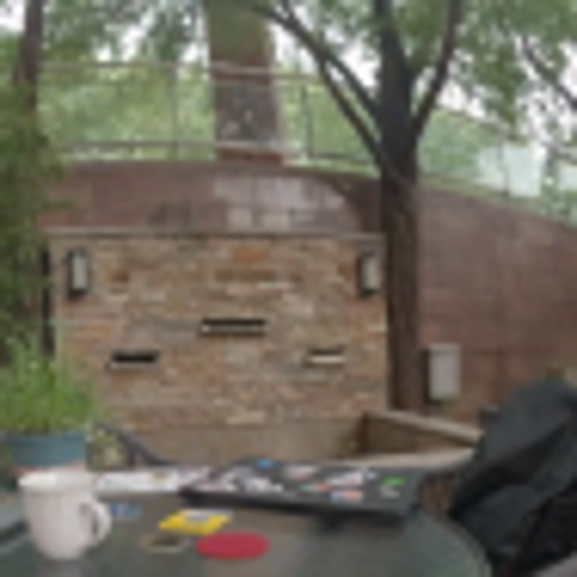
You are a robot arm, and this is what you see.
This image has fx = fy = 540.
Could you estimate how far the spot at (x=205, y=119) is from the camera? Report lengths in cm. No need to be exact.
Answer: ~398 cm
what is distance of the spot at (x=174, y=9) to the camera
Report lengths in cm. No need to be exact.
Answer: ~386 cm
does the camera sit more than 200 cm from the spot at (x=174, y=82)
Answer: yes
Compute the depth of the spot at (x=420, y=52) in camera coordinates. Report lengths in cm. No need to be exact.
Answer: ~385 cm
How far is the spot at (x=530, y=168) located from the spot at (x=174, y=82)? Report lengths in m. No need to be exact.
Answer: ~3.33 m
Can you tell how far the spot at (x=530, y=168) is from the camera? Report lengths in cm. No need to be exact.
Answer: ~480 cm
